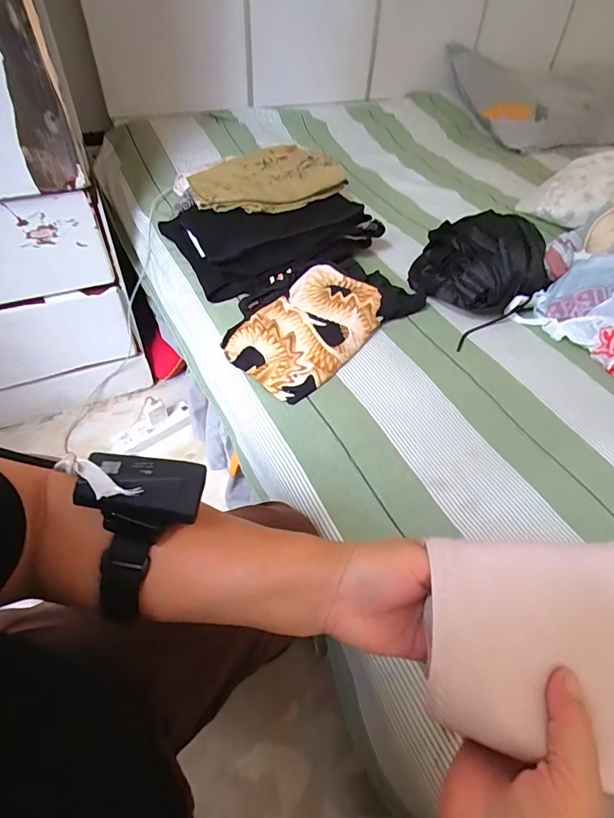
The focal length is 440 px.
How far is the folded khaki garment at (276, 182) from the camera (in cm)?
79.9
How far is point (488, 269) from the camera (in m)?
0.654
